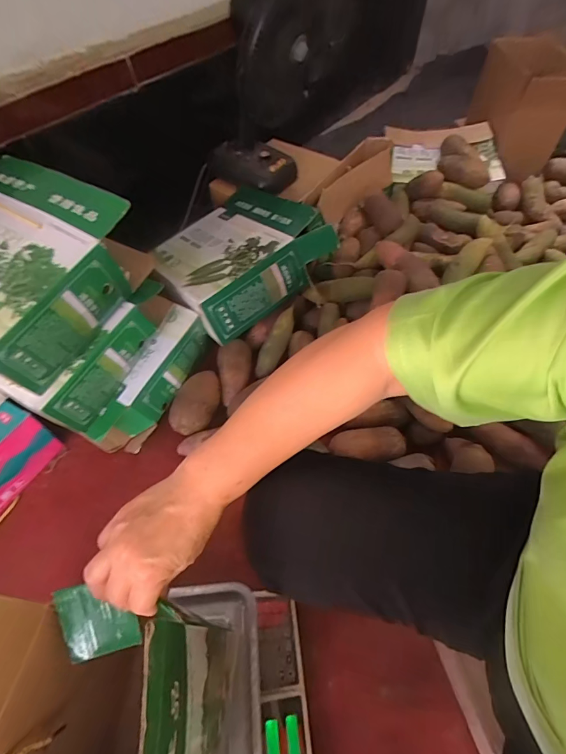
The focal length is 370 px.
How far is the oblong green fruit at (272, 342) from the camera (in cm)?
91.5
